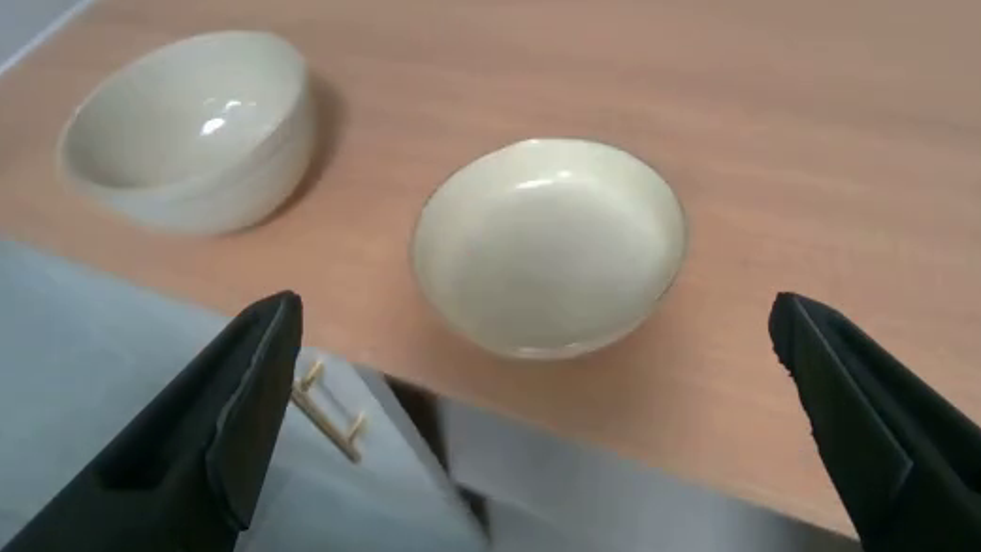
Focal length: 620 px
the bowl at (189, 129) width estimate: 14.0 cm.
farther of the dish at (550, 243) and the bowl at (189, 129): The bowl.
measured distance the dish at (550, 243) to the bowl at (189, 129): 26.1 cm.
